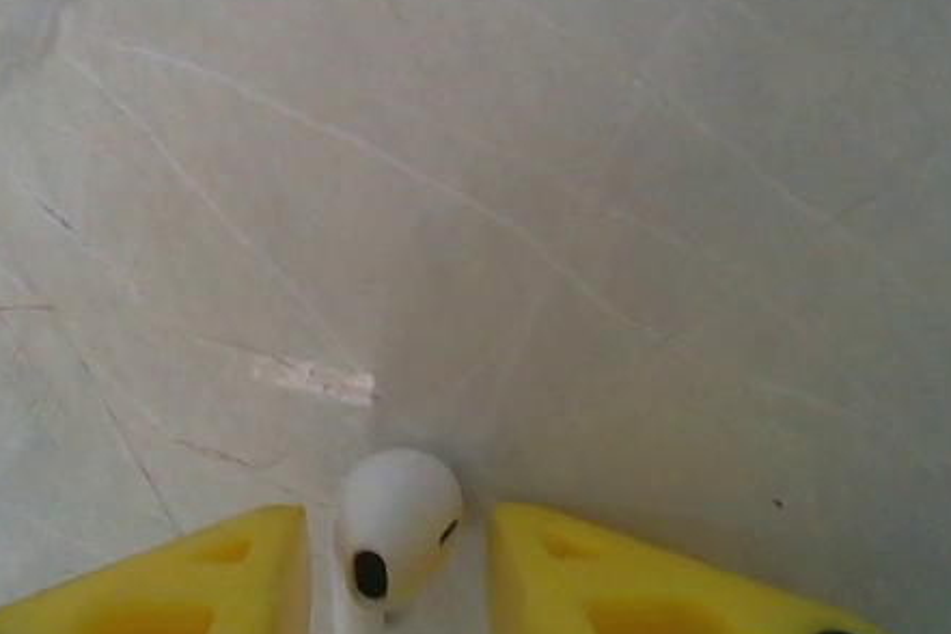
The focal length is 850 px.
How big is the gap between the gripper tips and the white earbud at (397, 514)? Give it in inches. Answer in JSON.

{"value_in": 0.2}

